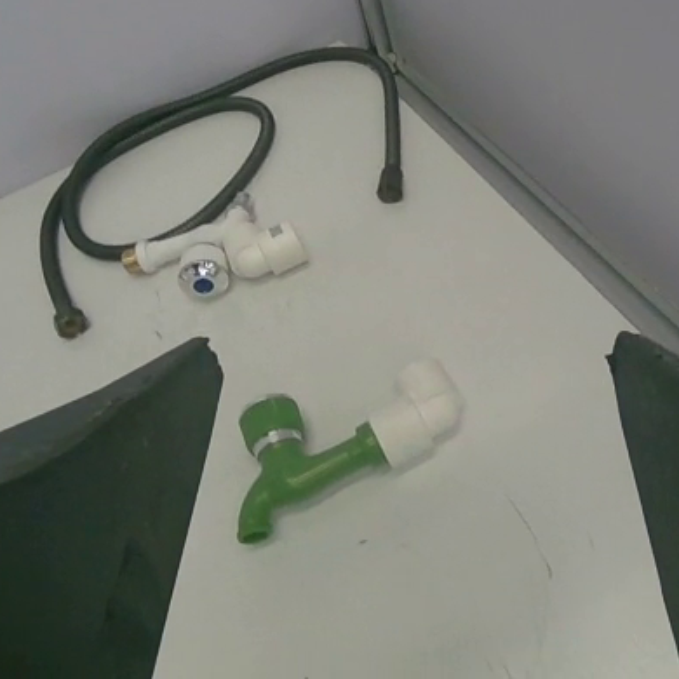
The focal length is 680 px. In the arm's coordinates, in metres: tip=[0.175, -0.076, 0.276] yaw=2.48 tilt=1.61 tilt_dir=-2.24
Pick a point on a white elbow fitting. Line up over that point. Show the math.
White elbow fitting: at (425, 413)
Where the gripper would land: (515, 644)
Gap right in the picture ≈ -0.042 m
Gap up in the picture ≈ 0.124 m
Picture right, in the arm's axes = (cos(yaw), sin(yaw)) = (cos(2.48), sin(2.48)) = (-0.789, 0.614)
Picture up, in the arm's axes = (-sin(yaw), cos(yaw)) = (-0.614, -0.789)
Move = gap right · picture right + gap up · picture up = -0.042 · (-0.789, 0.614) + 0.124 · (-0.614, -0.789) = (-0.043, -0.124) m
Target = tip + move = (0.175, -0.076) + (-0.043, -0.124) = (0.132, -0.200) m
Length of the move = √((-0.043)² + (-0.124)²) = 0.131 m
Lined up before moving (within 0.02 m)? 0.131 ≥ 0.02, so no
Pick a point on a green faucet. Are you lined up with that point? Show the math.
Green faucet: at (397, 434)
Where the gripper would land: (515, 644)
Gap right in the picture ≈ -0.058 m
Gap up in the picture ≈ 0.109 m
Picture right, in the arm's axes = (cos(yaw), sin(yaw)) = (cos(2.48), sin(2.48)) = (-0.789, 0.614)
Picture up, in the arm's axes = (-sin(yaw), cos(yaw)) = (-0.614, -0.789)
Move = gap right · picture right + gap up · picture up = -0.058 · (-0.789, 0.614) + 0.109 · (-0.614, -0.789) = (-0.021, -0.122) m
Target = tip + move = (0.175, -0.076) + (-0.021, -0.122) = (0.154, -0.198) m
Length of the move = √((-0.021)² + (-0.122)²) = 0.124 m
Lined up (within 0.02 m)? 0.124 ≥ 0.02, so no
